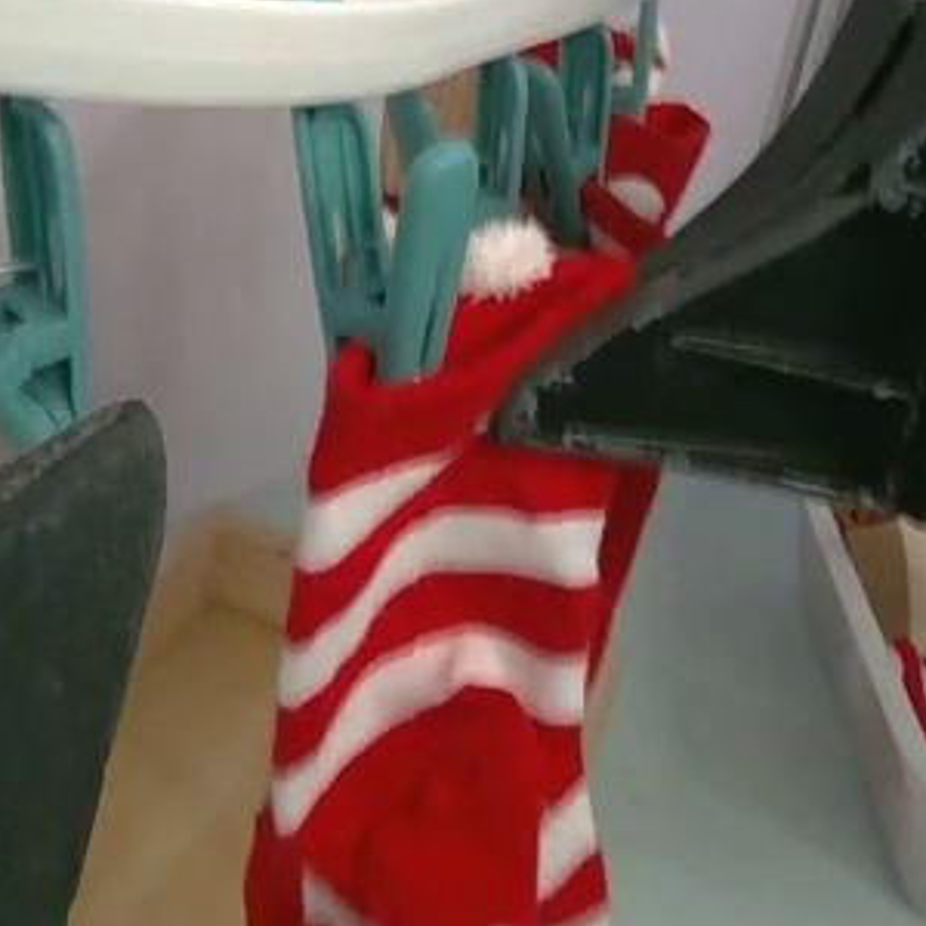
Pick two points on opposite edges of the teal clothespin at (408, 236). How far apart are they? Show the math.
Physical size ≈ 2.6 cm
Opposite edges: (310, 248), (469, 229)
Size in the image = √((469 − 310)² + (248 − 229)²) = 160 px
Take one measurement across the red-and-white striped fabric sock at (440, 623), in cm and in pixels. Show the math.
Physical size ≈ 6.2 cm
Opposite edges: (289, 619), (604, 629)
Size in the image = √((604 − 289)² + (629 − 619)²) = 315 px
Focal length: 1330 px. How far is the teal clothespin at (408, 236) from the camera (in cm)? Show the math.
Depth = focal length × physical size / size in the image = 1330 × 2.6 / 160 = 21.6 cm
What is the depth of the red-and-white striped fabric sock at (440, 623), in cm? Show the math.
Depth = focal length × physical size / size in the image = 1330 × 6.2 / 315 = 26.2 cm
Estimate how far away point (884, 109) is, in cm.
26.3
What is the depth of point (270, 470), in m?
0.83
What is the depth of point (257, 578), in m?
0.70
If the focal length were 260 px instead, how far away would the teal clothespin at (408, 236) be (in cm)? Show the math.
Depth = focal length × physical size / size in the image = 260 × 2.6 / 160 = 4.2 cm
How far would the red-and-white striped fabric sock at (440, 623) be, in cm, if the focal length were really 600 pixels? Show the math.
Depth = focal length × physical size / size in the image = 600 × 6.2 / 315 = 11.8 cm
